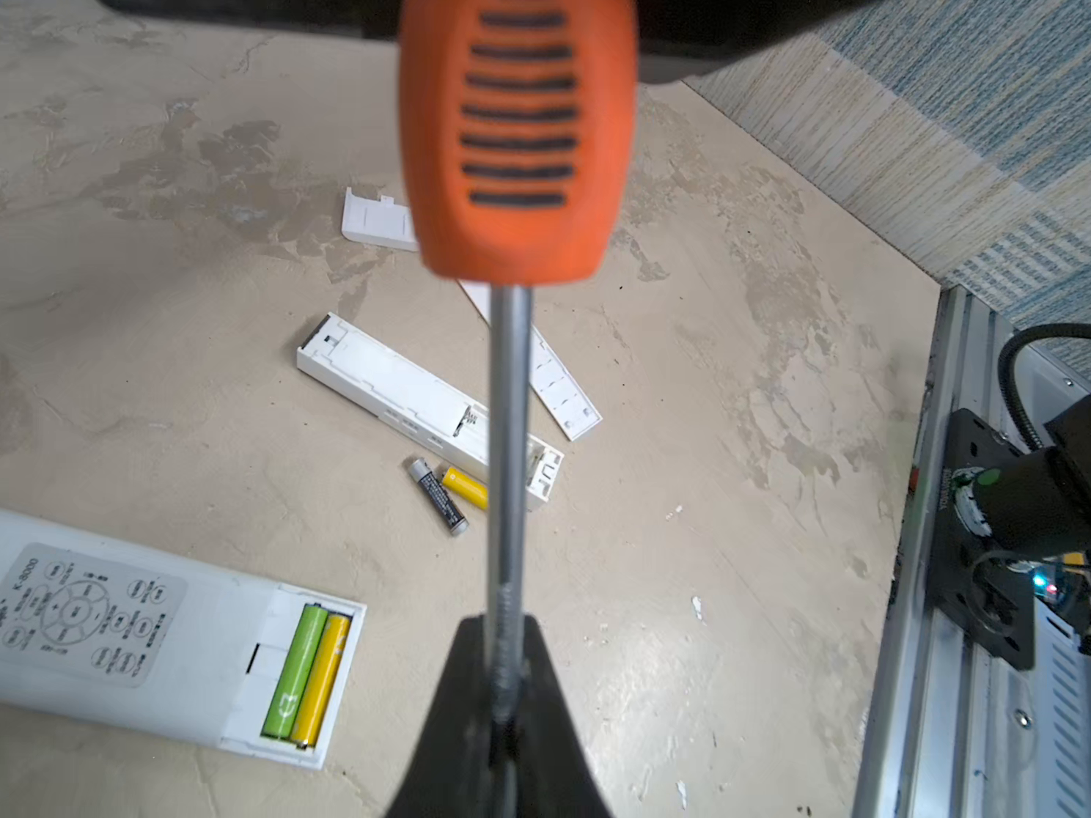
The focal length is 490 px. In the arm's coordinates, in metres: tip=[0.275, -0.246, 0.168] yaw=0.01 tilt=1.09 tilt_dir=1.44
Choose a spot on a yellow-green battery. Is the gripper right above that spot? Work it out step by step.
Yellow-green battery: pixel (283, 709)
Where the gripper would land: (400, 694)
Error right in the picture ≈ -0.045 m
Error up in the picture ≈ -0.006 m
Picture right, in the arm's axes = (cos(yaw), sin(yaw)) = (cos(0.01), sin(0.01)) = (1.000, 0.010)
Picture up, in the arm's axes = (-sin(yaw), cos(yaw)) = (-0.010, 1.000)
Move = error right × picture right + error up × picture up = -0.045 × (1.000, 0.010) + (-0.006) × (-0.010, 1.000) = (-0.045, -0.006) m
New position = tip + move = (0.275, -0.246) + (-0.045, -0.006) = (0.230, -0.252) m
Distance to move = √((-0.045)² + (-0.006)²) = 0.045 m
Lined up (within 0.02 m)? 0.045 ≥ 0.02, so no
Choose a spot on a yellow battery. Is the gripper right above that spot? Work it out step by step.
Yellow battery: pixel (336, 627)
Where the gripper would land: (400, 694)
Error right in the picture ≈ -0.030 m
Error up in the picture ≈ 0.022 m
Picture right, in the arm's axes = (cos(yaw), sin(yaw)) = (cos(0.01), sin(0.01)) = (1.000, 0.010)
Picture up, in the arm's axes = (-sin(yaw), cos(yaw)) = (-0.010, 1.000)
Move = error right × picture right + error up × picture up = -0.030 × (1.000, 0.010) + 0.022 × (-0.010, 1.000) = (-0.030, 0.022) m
New position = tip + move = (0.275, -0.246) + (-0.030, 0.022) = (0.245, -0.224) m
Distance to move = √((-0.030)² + 0.022²) = 0.037 m
Lined up (within 0.02 m)? 0.037 ≥ 0.02, so no
